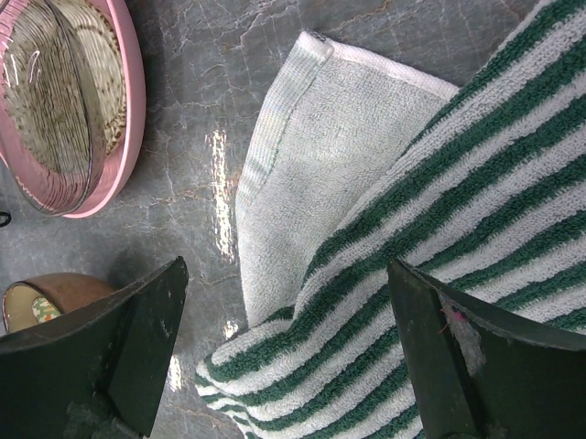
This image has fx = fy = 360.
**In this picture, how far from the camera is point x=364, y=301? Don't use digits.**
one hundred fifty-six millimetres

**quick q: the striped cloth seen at x=440, y=229 under 320 millimetres from the cam? Write 1 for yes and 0 for no.**
1

**I want to know how far the pink dish seen at x=135, y=101 is from the camera. Don't use digits.**
two hundred seven millimetres

**Estimate, in the real 3D scene, the distance from the pink dish seen at x=135, y=101 to the striped cloth seen at x=440, y=229. Don't use digits.**
one hundred seventy-nine millimetres

**Say the depth of point x=18, y=341. Don't use digits.**
seventy millimetres

**Pick the farther one: the brown bowl seen at x=48, y=294 or point x=333, y=338.**
the brown bowl seen at x=48, y=294

**Tell me how far it is between the brown bowl seen at x=48, y=294 and point x=364, y=301. Don't use digits.**
two hundred twenty-four millimetres

**Please report the distance between the lens and point x=484, y=67. Don't use digits.**
one hundred twenty-four millimetres

